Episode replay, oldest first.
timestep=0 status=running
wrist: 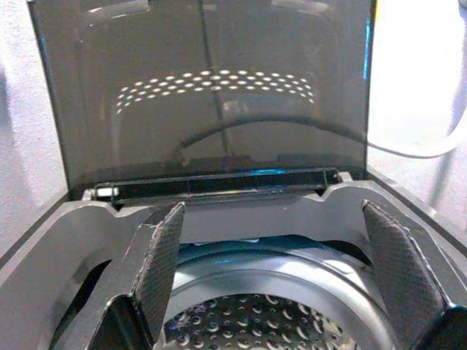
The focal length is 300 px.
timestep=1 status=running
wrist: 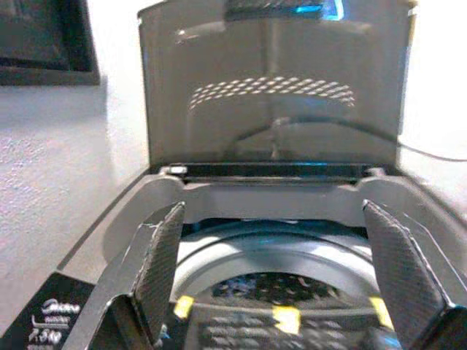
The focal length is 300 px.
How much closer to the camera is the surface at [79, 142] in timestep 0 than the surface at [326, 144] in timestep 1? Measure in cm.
11.7cm
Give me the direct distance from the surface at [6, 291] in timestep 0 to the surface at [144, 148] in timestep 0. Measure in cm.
22.0cm
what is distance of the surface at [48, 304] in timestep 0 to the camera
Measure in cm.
28.8cm
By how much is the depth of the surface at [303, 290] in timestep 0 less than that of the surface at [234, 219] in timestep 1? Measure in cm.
10.1cm
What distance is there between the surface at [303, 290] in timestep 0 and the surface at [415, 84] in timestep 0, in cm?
44.1cm
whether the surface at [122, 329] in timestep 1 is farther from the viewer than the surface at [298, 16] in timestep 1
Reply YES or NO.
NO
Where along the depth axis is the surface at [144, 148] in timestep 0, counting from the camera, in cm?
40.9cm
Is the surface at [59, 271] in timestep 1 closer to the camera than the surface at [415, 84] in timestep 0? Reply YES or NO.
YES
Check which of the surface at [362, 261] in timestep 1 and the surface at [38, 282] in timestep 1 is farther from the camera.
the surface at [362, 261] in timestep 1
